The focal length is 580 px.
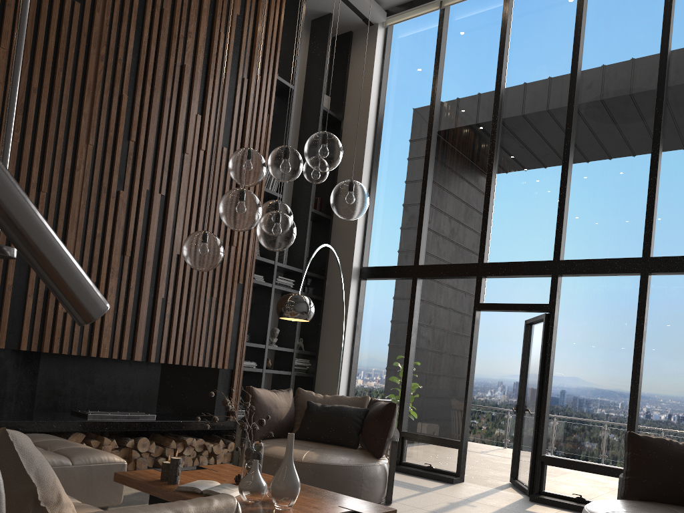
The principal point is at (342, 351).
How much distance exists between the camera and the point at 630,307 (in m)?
5.79

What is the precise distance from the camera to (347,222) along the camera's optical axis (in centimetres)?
775

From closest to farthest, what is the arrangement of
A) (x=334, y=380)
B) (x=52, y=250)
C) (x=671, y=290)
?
1. (x=52, y=250)
2. (x=671, y=290)
3. (x=334, y=380)

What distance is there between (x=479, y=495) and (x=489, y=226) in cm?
302

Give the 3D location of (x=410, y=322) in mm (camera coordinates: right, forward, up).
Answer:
(843, 7196, 362)

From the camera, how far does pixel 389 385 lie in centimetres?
742

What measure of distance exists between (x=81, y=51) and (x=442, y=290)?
4.41 meters

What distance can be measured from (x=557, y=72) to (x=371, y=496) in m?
5.06

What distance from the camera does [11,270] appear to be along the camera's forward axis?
458 cm

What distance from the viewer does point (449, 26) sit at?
7382mm

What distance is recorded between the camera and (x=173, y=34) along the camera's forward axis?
558cm

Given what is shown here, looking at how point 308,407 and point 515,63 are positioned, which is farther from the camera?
point 515,63

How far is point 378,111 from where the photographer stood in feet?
25.6

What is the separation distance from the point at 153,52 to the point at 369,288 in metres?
3.69

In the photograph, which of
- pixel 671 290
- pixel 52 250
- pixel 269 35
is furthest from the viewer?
pixel 269 35

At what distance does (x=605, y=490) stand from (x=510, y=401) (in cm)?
1898

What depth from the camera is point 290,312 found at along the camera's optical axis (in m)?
4.71

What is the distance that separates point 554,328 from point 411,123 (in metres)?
3.36

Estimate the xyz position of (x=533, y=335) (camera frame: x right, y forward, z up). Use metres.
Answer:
(2.23, 6.82, 0.19)

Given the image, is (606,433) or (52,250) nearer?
(52,250)

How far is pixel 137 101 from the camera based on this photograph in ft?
17.5

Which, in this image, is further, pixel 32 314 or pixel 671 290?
pixel 671 290

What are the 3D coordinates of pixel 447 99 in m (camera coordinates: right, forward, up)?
(1.31, 7.30, 3.15)
